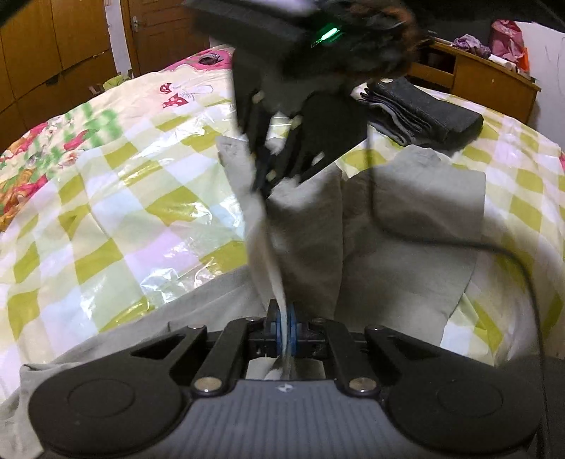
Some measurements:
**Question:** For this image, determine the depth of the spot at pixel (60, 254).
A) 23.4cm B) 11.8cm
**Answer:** A

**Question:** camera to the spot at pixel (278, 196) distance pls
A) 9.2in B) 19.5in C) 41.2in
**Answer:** A

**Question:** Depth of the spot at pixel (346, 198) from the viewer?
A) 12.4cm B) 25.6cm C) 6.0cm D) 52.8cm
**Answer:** B

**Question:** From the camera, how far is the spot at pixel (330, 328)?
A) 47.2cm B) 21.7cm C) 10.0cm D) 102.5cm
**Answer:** C

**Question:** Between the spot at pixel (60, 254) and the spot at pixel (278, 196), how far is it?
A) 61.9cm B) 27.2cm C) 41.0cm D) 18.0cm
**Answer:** B

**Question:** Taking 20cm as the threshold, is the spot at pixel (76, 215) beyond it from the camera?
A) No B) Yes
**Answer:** B

